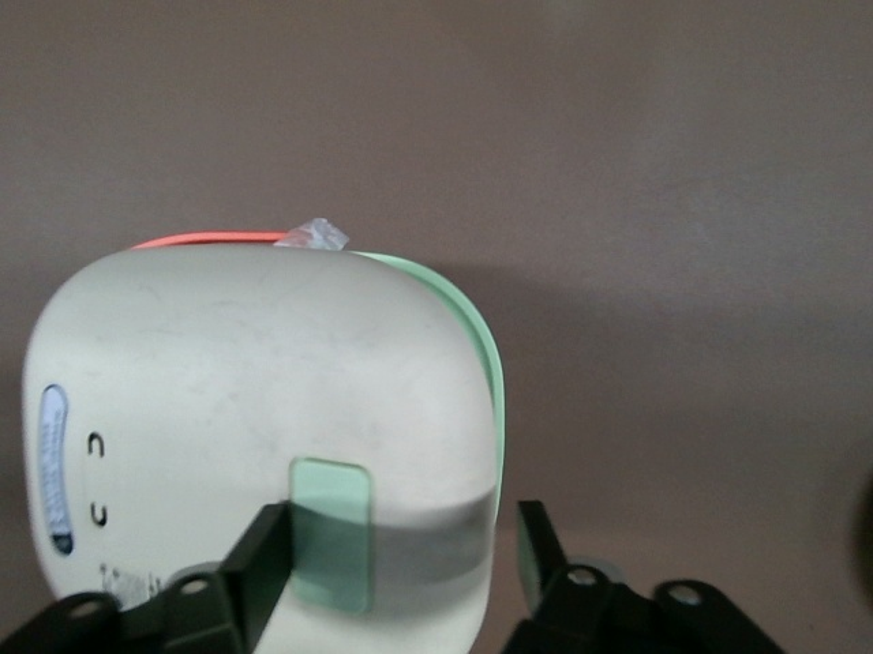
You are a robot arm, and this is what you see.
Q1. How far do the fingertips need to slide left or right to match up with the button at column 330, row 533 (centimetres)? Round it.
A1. Left 2 centimetres.

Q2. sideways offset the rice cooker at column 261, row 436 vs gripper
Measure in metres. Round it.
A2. Left 0.04 metres.

